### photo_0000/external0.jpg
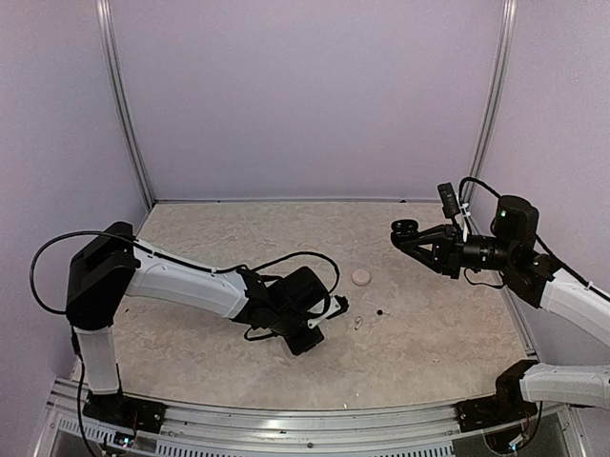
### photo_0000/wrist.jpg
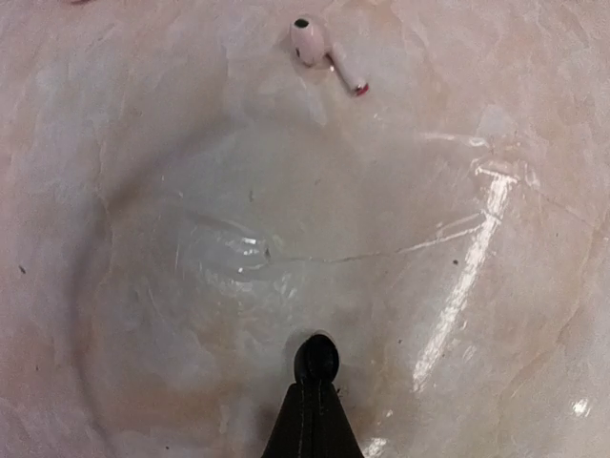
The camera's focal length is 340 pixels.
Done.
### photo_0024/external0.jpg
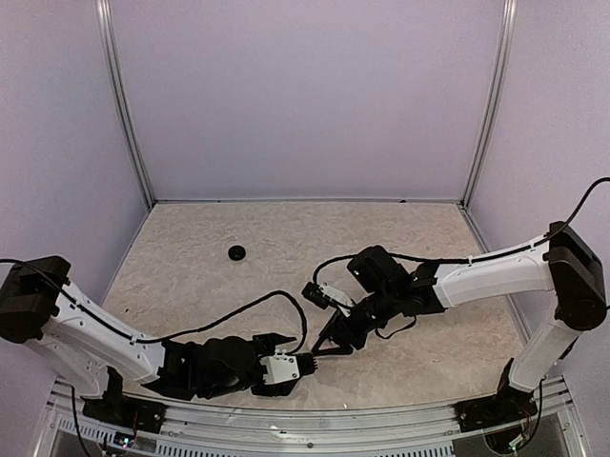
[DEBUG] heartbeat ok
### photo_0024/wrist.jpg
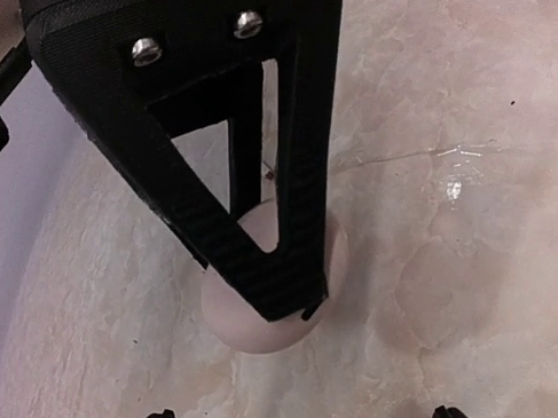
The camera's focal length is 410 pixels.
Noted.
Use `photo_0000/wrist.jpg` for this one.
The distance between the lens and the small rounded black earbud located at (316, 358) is 10.0 cm.
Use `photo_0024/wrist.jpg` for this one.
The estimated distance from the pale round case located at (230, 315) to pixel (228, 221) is 3.3 cm.
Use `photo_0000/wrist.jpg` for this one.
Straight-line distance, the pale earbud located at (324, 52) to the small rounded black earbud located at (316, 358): 9.9 cm.
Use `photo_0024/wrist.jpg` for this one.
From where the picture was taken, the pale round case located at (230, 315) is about 10.2 cm away.
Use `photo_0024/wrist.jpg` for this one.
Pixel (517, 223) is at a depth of 14.7 cm.
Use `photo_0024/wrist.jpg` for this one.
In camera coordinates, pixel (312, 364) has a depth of 18.0 cm.
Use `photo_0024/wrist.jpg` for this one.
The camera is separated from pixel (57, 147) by 65.7 cm.
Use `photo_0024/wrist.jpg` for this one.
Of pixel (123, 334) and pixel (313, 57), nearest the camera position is pixel (313, 57).
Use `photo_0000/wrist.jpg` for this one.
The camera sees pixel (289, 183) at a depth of 10.5 cm.
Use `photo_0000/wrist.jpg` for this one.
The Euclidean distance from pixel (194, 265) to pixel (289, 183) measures 4.1 cm.
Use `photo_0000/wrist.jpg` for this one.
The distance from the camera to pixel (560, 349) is 9.6 cm.
